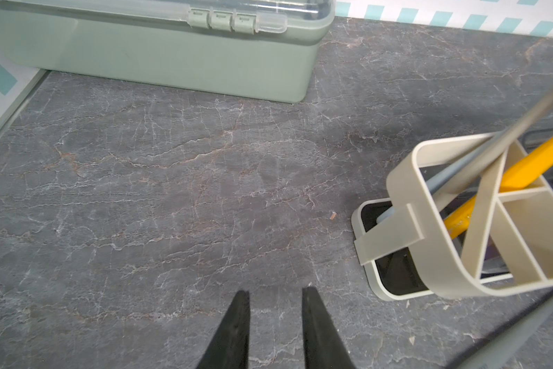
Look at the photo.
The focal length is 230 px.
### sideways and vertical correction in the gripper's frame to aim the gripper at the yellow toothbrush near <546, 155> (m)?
It's 0.150 m right and 0.036 m up in the gripper's frame.

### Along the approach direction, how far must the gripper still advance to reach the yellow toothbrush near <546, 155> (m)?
Estimated 0.056 m.

